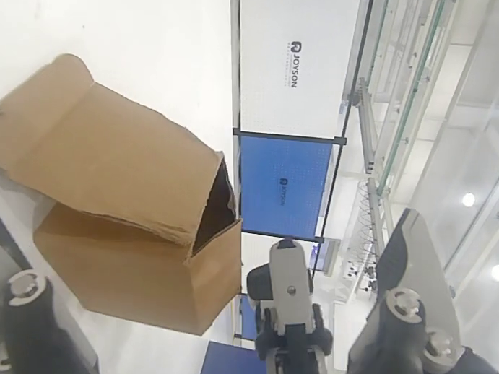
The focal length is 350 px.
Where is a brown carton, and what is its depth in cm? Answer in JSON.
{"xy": [141, 230], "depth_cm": 16.5}
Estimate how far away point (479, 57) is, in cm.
493.3
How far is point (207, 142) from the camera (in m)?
0.485
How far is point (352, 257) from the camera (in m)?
6.472
